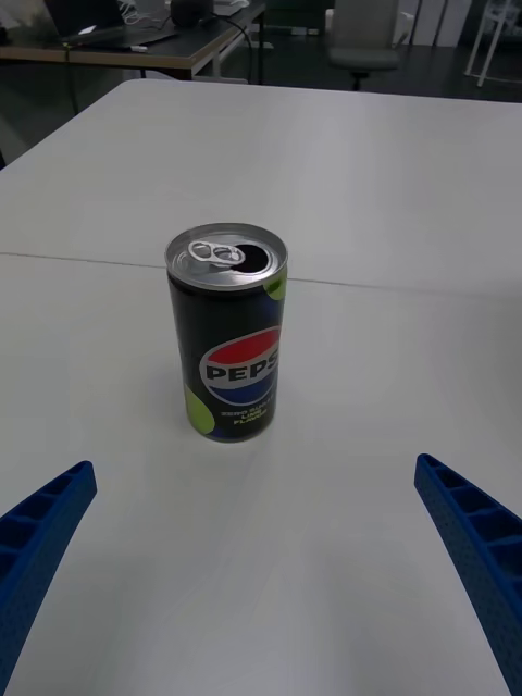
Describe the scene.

An opened black Pepsi can with green accents stands on a white table, between two blue gripper fingers. Behind the table are a desk with a laptop and cables, and a grey chair on a dark floor.

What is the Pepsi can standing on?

The Pepsi can is standing on a white table.

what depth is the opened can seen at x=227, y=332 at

7.1 inches.

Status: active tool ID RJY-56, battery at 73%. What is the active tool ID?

RJY-56

